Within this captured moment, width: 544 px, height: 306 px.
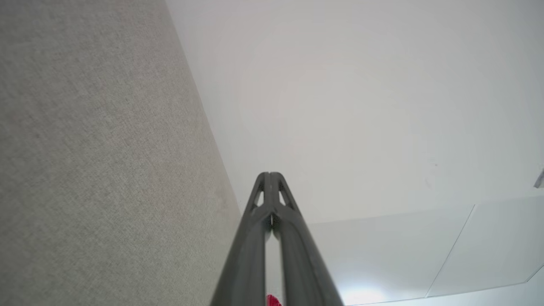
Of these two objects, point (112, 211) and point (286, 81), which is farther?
point (286, 81)

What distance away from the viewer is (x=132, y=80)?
0.655 ft

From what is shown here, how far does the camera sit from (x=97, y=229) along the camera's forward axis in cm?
14.6

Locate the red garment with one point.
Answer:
(273,300)

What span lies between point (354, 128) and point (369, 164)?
141 millimetres

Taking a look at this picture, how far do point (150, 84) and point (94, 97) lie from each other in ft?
0.228

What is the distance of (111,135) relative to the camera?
0.169 m

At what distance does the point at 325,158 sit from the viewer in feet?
2.206

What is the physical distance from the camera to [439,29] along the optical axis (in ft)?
1.410

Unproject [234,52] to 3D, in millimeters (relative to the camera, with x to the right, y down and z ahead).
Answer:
(-93, -227, 512)

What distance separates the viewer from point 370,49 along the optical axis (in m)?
0.480

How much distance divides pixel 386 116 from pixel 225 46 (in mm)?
456

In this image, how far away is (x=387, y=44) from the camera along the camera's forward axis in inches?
18.39

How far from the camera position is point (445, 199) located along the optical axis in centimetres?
69.9

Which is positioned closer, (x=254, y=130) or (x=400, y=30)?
(x=400, y=30)

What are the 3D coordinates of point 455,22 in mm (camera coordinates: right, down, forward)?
(383, -254, 417)

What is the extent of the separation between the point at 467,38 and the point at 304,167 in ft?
1.688

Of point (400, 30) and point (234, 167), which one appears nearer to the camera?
point (400, 30)
